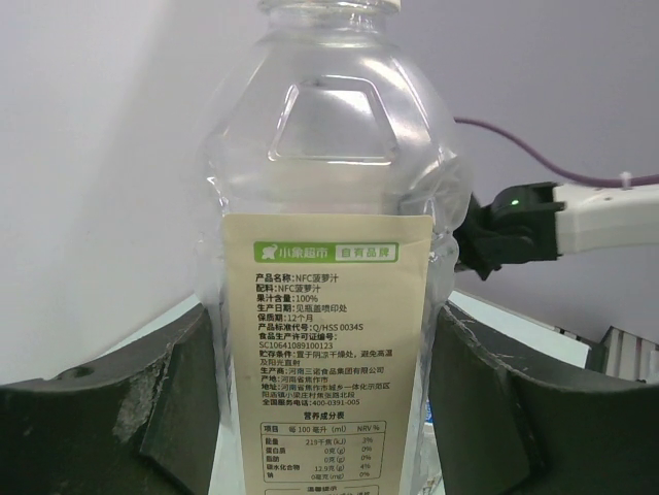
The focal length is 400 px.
Question: How do pixel <559, 143> and pixel <371, 215> compare, which is closer to the camera?
[a] pixel <559, 143>
[b] pixel <371, 215>
Answer: b

Question: From where this photo was taken, how far away is pixel <79, 207>?
[a] 13.2 inches
[b] 23.2 inches
Answer: b

Question: Which has the lower depth value, pixel <501, 425> or pixel <394, 373>?
[a] pixel <394, 373>
[b] pixel <501, 425>
Answer: b

Question: How long would a straight line from pixel <355, 331> to pixel <501, 425> be?
[a] 1.7 inches
[b] 1.1 inches
Answer: a

Question: Depth reading at pixel <288, 114>?
[a] 4.0 inches
[b] 8.1 inches
Answer: a

Question: please estimate depth for pixel <355, 331>
[a] 2.4 inches
[b] 4.4 inches
Answer: b

Question: Using depth, how far is pixel <371, 215> from pixel <559, 143>?
[a] 28.1 inches
[b] 58.7 inches
Answer: a

